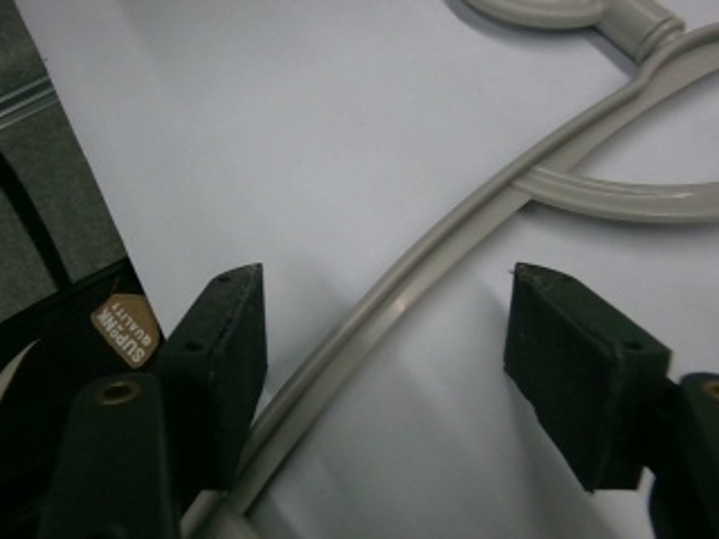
> Find the depth of the point at column 439, row 416. No need to be exact.
About 10 centimetres
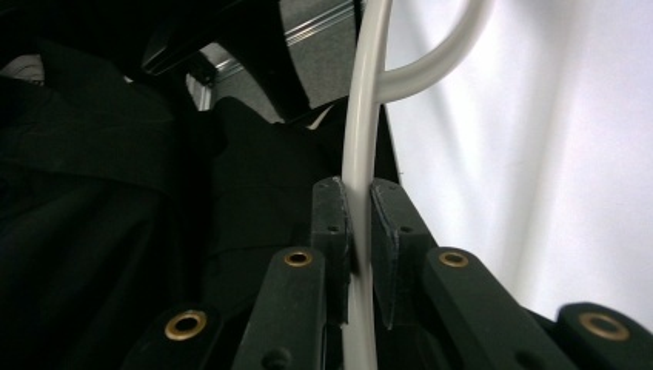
> Find the depth of the point at column 488, row 91. No need to be exact.
About 23 centimetres
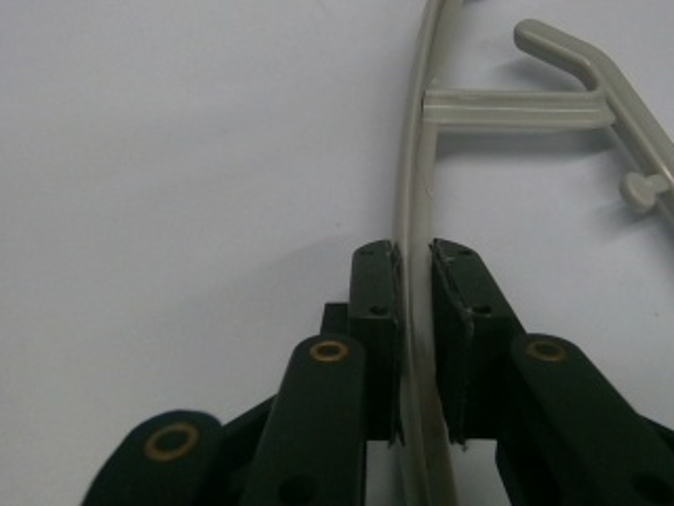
> Find the depth of the point at column 578, row 287. No need to be exact.
About 11 centimetres
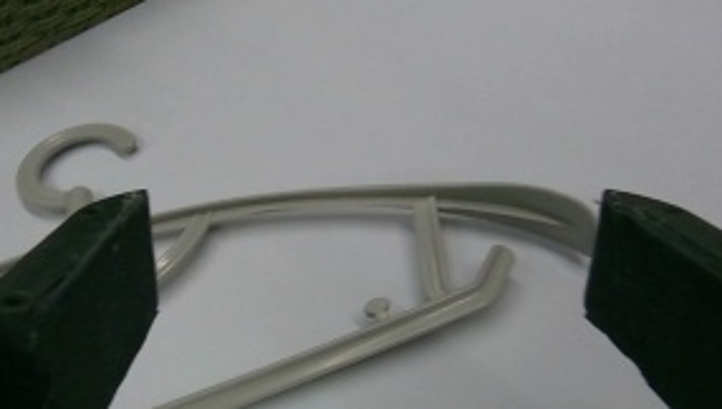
> Find the depth of the point at column 183, row 66. No need to be exact.
About 35 centimetres
